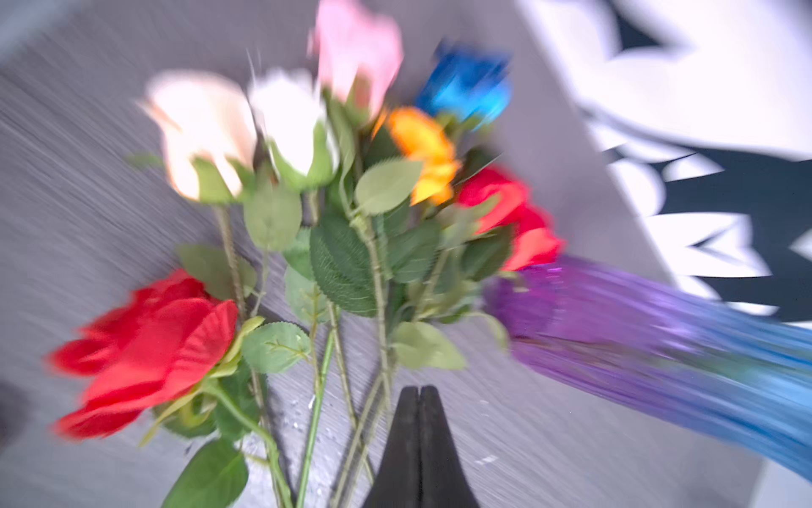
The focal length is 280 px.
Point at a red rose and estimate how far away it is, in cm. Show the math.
Position in the image: (150, 348)
Opposite edges: (107, 314), (169, 400)
Apparent size = √((169 - 107)² + (400 - 314)²) = 106 px
Real size ≈ 4.7 cm
Distance from the camera = focal length · real size / apparent size = 280 · 4.7 / 106 = 12.4 cm
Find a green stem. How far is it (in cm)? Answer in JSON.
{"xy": [212, 388], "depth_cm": 16.3}
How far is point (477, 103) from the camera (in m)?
0.191
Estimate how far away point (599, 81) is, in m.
0.320
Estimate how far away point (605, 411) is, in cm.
35.5
